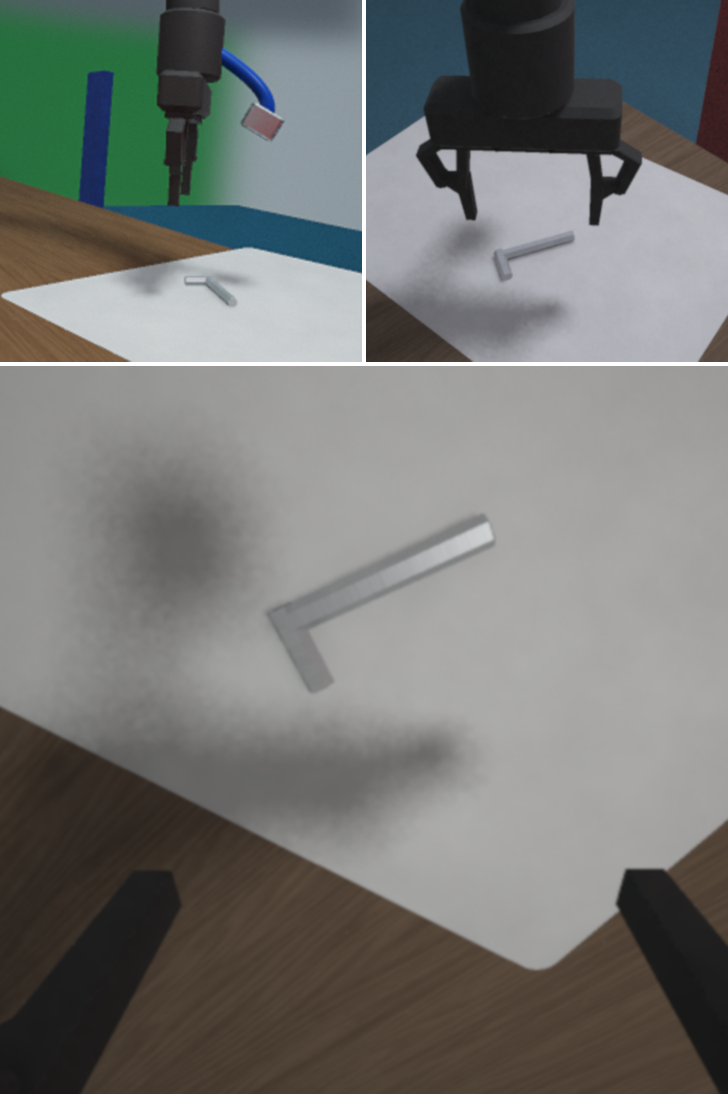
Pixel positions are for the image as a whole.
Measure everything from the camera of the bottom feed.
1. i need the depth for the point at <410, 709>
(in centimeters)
The point at <410, 709> is at a depth of 16.8 centimeters.
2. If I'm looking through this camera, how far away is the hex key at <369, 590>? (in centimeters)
In camera coordinates, the hex key at <369, 590> has a depth of 14.3 centimeters.
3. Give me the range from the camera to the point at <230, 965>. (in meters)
The distance from the camera to the point at <230, 965> is 0.234 meters.
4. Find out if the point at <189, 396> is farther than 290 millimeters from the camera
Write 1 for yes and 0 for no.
0
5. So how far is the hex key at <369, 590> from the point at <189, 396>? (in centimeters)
In the real scene, the hex key at <369, 590> and the point at <189, 396> are separated by 7.1 centimeters, point to point.
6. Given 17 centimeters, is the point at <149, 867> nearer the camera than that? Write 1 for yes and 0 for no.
0
